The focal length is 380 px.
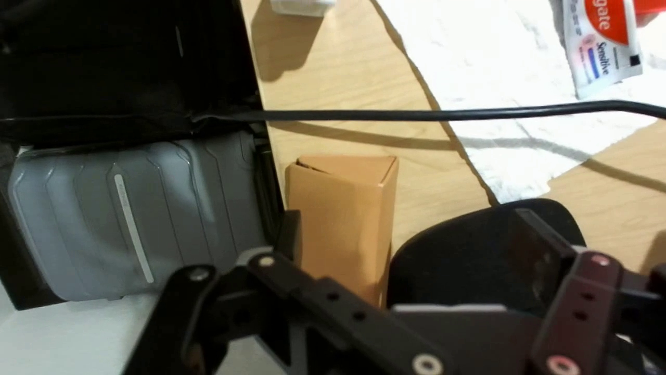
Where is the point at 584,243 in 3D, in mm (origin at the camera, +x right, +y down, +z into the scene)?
(187, 41, 286)

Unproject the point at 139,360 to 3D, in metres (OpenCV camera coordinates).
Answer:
(-0.041, 0.035, 0.079)

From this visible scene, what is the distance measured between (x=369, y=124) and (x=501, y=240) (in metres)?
0.120

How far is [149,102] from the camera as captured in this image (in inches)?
28.04

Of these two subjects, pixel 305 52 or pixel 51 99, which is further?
pixel 51 99

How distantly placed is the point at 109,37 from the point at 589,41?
2.386ft

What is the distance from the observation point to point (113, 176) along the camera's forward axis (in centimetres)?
77.4

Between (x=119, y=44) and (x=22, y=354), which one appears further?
(x=22, y=354)

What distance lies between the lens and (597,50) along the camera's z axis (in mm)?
241

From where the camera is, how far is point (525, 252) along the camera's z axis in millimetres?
147

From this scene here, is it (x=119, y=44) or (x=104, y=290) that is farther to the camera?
(x=104, y=290)

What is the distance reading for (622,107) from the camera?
202 mm

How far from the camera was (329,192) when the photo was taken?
211mm

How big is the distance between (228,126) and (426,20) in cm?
64.6

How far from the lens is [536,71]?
249 mm

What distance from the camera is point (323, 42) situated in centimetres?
22.8

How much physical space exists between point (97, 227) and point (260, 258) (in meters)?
0.836

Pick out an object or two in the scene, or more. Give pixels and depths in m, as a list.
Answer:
- brown triangular-ended case (338, 224): 0.211 m
